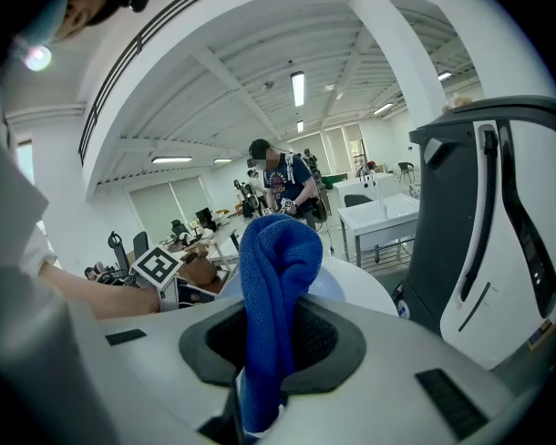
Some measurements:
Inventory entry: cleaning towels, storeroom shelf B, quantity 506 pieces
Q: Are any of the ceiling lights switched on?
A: Yes, several are lit.
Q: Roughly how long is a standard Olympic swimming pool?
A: 50 metres
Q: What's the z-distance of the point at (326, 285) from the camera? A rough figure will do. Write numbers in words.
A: Three hundred thirty-one millimetres.
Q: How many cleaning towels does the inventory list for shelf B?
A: The inventory lists 506 pieces.
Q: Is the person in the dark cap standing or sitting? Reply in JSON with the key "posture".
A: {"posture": "standing"}
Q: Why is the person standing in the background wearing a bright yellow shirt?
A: The shirt is dark, not yellow.
